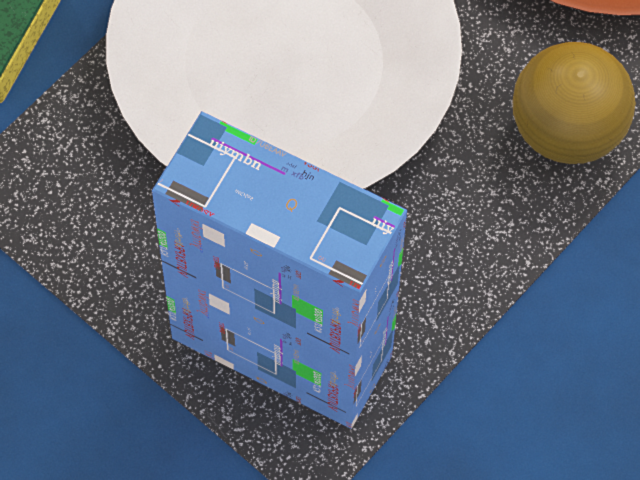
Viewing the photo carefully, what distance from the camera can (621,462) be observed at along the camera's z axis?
1046mm

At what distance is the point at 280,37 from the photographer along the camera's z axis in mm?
1125

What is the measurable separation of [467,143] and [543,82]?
6.1 centimetres

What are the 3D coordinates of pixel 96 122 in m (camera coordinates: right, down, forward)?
(-0.106, -0.056, 1.110)

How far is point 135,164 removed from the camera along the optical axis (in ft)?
3.613

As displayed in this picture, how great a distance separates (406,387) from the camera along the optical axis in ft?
3.469

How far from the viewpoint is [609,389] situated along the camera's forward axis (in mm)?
1060

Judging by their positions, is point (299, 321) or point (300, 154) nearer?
point (299, 321)

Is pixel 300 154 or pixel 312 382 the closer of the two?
pixel 312 382

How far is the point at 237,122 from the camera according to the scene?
1.106 m

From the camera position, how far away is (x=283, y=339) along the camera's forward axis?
0.991 metres

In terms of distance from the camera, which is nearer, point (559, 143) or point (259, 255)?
point (259, 255)

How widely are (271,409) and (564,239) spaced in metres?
0.160

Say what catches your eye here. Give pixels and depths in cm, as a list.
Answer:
- box (279, 267): 92.1 cm

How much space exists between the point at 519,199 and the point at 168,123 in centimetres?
16.9

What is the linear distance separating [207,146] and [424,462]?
0.204 m

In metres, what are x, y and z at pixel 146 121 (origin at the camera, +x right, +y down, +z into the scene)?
(-0.081, -0.055, 1.090)

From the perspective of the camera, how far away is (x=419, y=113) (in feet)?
3.591
